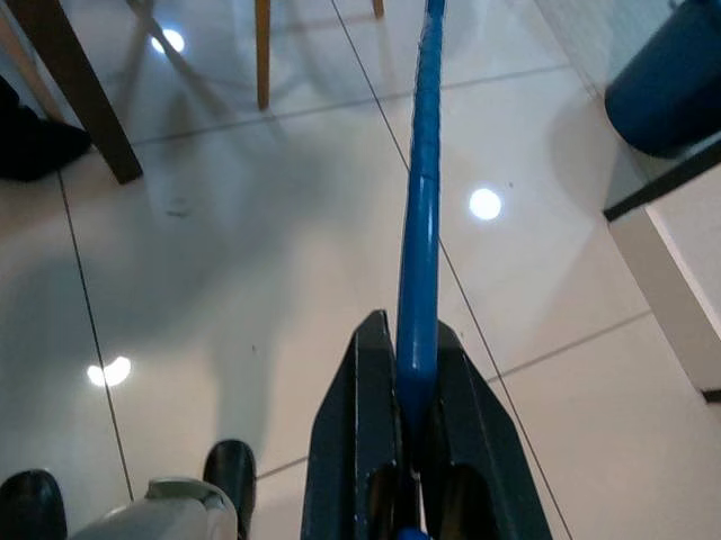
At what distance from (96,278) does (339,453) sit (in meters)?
0.750

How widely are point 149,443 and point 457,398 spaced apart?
2.218 ft

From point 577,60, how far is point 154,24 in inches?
36.66

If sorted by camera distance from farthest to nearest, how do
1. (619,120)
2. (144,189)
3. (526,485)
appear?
(619,120), (144,189), (526,485)

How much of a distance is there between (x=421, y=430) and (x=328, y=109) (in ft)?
2.824

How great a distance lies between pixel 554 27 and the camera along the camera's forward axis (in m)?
1.088

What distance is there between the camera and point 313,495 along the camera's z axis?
6.3 cm

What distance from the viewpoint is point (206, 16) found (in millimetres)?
898

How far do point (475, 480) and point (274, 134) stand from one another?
32.97 inches

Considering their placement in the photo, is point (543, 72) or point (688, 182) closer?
point (688, 182)

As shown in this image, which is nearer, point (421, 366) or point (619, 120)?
point (421, 366)

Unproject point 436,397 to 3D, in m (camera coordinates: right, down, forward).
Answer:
(0.013, 0.022, 0.074)

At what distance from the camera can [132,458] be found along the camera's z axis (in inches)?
24.40

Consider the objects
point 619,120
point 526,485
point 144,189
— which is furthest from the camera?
point 619,120

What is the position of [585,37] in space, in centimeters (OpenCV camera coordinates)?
(55.1, -55.4, 110.1)

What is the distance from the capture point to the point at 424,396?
0.074 metres

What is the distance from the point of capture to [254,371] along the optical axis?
2.241 ft

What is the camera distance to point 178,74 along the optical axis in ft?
2.774

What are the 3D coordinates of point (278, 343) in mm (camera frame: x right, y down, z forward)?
(-125, 123, 704)

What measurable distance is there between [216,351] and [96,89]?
1.268 feet

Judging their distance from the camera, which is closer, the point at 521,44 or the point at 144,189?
the point at 144,189

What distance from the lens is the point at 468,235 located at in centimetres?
86.1

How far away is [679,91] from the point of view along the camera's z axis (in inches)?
35.75
